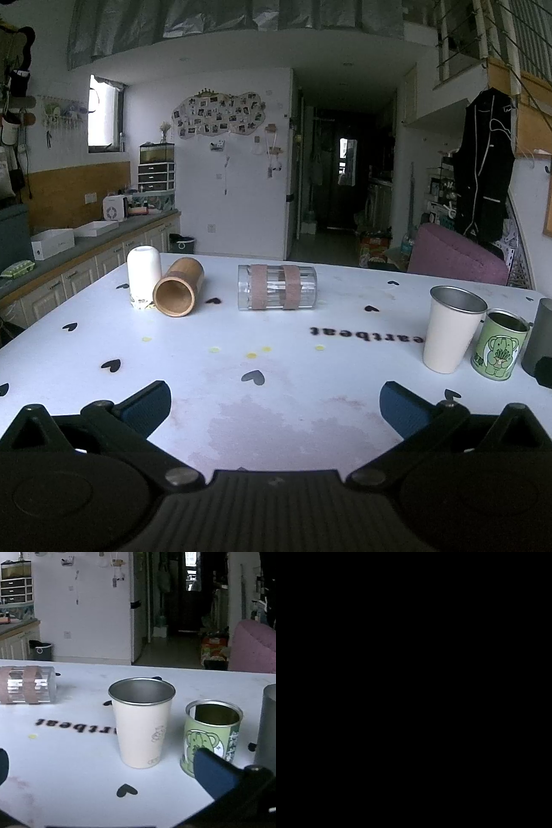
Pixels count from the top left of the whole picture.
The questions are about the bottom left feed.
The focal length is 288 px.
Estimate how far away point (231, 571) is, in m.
2.475
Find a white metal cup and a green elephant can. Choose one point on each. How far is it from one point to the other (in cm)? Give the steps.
White metal cup: pixel (141, 723), depth ≈ 32.4 cm
Green elephant can: pixel (211, 733), depth ≈ 30.4 cm
Gap in the image plane ≈ 8.0 cm
Depth gap = 32.4 - 30.4 = 2.0 cm
Total distance = √(gap in the image plane² + depth gap²) = √(8.0² + 2.0²) = 8.2 cm
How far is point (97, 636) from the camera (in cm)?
302.4
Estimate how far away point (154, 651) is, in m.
3.505
